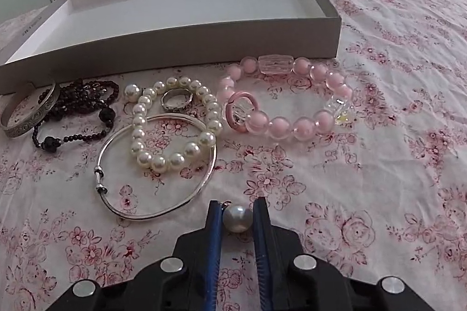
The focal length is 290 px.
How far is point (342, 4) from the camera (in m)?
0.27
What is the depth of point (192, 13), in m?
0.27
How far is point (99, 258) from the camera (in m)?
0.12
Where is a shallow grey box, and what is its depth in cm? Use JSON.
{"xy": [226, 10], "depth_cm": 27.3}
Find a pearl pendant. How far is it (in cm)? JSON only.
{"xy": [236, 218], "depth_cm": 12.1}
